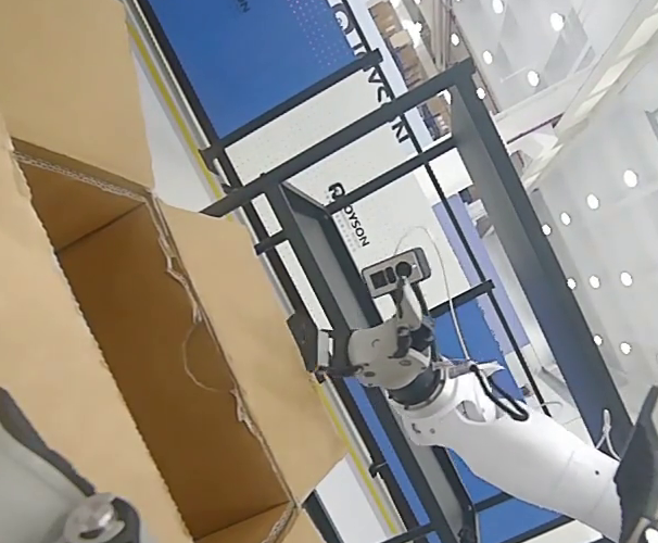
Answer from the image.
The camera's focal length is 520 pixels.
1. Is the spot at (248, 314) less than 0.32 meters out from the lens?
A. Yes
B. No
B.
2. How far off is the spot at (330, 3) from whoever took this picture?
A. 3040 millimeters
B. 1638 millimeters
A.
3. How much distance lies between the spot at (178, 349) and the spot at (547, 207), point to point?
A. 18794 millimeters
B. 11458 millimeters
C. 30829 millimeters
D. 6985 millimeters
D.
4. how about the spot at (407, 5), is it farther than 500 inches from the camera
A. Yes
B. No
B.
